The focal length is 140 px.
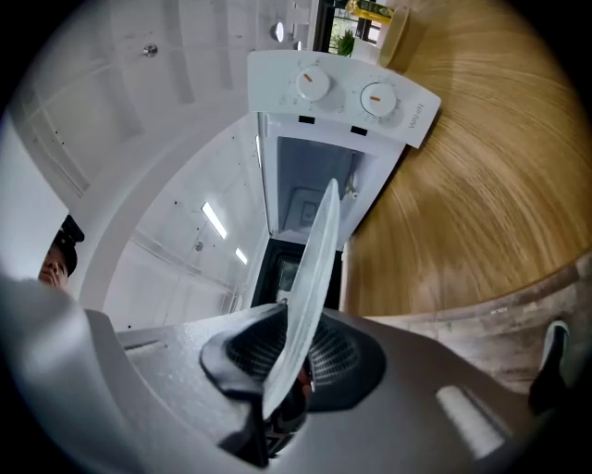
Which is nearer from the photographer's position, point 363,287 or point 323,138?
point 323,138

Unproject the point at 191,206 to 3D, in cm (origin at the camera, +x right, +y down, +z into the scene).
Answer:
(-243.0, -65.2, 275.9)

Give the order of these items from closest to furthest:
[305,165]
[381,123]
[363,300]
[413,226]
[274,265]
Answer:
[381,123] → [413,226] → [363,300] → [274,265] → [305,165]

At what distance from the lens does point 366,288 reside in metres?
0.28

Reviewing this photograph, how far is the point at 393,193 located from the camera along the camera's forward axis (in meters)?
0.23

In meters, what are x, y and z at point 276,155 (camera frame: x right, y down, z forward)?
(-0.037, -0.150, 0.239)

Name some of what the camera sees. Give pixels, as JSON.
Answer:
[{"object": "plate", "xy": [315, 249]}]

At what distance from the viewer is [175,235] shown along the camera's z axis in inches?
98.38

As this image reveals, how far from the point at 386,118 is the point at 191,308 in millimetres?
4507

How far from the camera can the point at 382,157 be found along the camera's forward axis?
201mm

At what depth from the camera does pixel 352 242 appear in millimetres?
413

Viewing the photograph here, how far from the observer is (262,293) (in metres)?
0.37

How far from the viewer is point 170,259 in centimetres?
242.6

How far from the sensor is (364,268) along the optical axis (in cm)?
30.9

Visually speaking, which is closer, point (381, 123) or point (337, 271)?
point (381, 123)

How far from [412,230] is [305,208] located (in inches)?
16.84

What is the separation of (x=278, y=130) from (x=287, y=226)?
317 millimetres

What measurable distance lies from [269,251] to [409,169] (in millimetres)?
402
